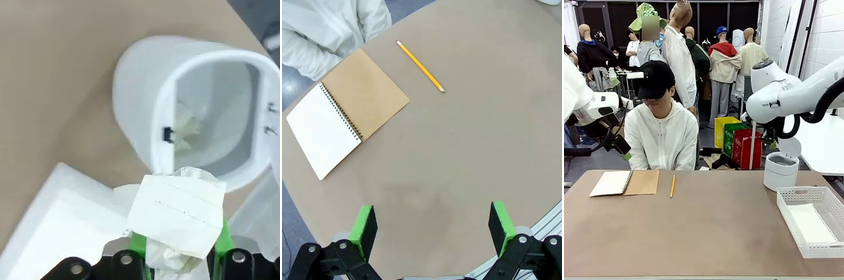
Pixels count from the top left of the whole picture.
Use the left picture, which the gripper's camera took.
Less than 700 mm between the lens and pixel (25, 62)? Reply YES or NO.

YES

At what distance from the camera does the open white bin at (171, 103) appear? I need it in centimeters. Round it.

24 cm

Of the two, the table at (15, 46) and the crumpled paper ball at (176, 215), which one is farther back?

the table

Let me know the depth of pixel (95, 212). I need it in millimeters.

405 mm

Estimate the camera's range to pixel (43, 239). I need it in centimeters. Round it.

40 cm

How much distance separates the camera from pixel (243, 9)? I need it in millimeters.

1296 mm

